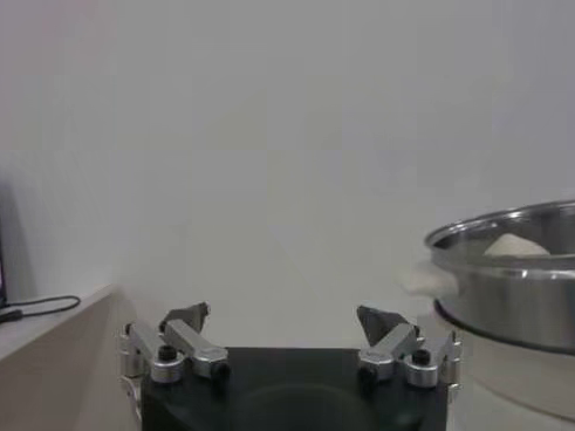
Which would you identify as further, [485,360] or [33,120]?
[33,120]

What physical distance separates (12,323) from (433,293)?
0.528m

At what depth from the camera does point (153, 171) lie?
0.682 metres

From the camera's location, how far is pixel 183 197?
0.684 m

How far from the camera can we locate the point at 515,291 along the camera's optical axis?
30.9cm

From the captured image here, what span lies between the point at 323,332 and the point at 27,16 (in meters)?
0.782

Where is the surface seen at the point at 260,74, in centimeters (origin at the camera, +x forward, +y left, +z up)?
(67.4, 4.8, 24.7)

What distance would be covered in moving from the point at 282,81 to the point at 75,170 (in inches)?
16.04

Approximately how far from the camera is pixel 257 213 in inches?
26.94

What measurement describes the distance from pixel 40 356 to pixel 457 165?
0.831 meters

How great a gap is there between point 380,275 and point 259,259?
0.215 m

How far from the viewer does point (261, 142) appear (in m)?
0.679

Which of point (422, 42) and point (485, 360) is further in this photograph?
point (422, 42)

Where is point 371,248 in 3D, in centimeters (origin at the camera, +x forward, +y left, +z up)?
(68.5, -14.7, -5.9)

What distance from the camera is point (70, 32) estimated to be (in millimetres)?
673

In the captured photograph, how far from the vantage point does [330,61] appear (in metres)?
0.672

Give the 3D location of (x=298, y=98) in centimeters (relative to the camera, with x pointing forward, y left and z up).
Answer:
(67.5, -1.8, 20.3)

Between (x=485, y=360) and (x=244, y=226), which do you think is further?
(x=244, y=226)

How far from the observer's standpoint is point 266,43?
26.45 inches

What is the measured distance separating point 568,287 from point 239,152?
0.516 m

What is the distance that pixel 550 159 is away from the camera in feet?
2.186
